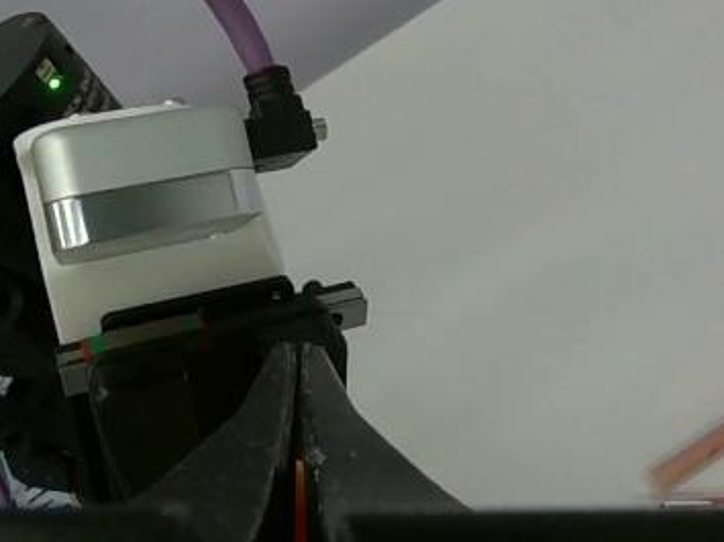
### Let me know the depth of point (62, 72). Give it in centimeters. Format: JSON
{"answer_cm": 22.5}

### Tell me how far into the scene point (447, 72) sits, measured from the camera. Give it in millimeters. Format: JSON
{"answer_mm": 688}

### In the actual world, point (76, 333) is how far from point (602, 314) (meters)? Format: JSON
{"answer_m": 0.391}

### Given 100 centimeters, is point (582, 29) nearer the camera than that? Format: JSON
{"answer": true}

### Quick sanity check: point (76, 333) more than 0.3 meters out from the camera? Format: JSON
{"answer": false}

